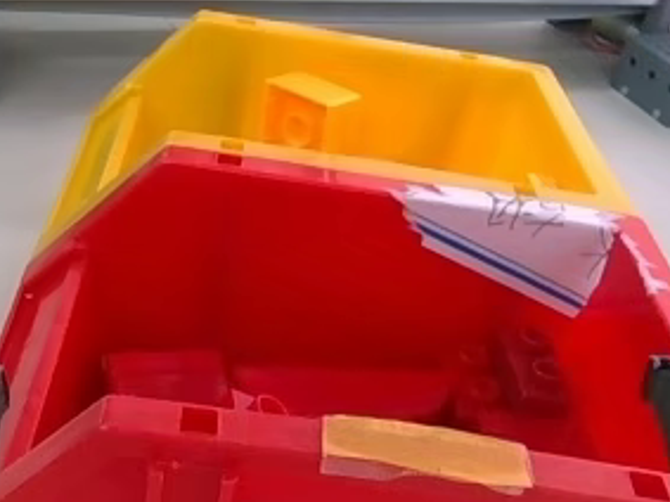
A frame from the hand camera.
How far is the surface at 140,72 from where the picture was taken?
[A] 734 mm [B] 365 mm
B
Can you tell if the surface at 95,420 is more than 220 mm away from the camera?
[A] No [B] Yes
A
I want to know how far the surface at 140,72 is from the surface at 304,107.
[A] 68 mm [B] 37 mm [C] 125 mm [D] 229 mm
A
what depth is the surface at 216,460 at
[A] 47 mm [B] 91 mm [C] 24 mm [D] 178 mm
D
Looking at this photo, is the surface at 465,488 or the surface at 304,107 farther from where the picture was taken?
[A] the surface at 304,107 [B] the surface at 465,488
A
